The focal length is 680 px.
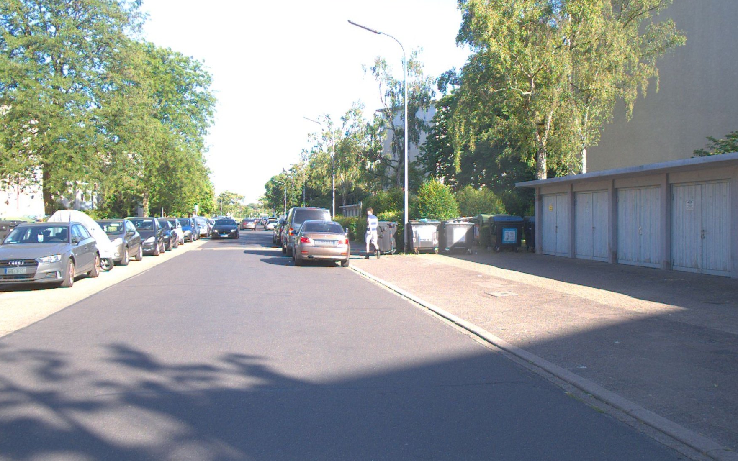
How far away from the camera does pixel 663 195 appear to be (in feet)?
60.9

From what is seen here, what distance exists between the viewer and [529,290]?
14.3 m

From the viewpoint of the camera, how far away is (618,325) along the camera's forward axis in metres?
9.64

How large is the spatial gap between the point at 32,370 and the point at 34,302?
22.3 feet

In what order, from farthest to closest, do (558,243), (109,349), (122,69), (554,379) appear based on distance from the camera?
1. (122,69)
2. (558,243)
3. (109,349)
4. (554,379)

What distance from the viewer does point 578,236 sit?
23.9m

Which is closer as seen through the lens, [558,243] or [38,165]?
[558,243]

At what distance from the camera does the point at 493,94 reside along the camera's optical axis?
30904 mm

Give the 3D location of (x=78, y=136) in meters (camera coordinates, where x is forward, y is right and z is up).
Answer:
(39.63, -17.00, 5.24)

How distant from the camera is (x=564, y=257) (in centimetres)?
2442

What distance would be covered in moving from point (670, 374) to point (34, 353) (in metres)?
7.00

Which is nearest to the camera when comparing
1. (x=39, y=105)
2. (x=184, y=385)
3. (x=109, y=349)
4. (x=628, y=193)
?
(x=184, y=385)

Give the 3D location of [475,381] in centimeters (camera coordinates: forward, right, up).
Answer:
(669, 105, -142)

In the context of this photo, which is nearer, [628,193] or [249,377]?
[249,377]

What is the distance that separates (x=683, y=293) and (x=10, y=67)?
1402 inches

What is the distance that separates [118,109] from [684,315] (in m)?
36.1

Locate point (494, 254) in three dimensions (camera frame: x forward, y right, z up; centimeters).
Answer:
(2708, 505, -92)

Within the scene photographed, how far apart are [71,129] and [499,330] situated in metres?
35.8

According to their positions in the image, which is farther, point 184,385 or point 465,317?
point 465,317

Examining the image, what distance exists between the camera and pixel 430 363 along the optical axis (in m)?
7.50

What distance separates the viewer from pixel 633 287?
1482cm

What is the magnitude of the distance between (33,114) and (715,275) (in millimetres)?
34020

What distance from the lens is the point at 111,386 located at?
6.30 m
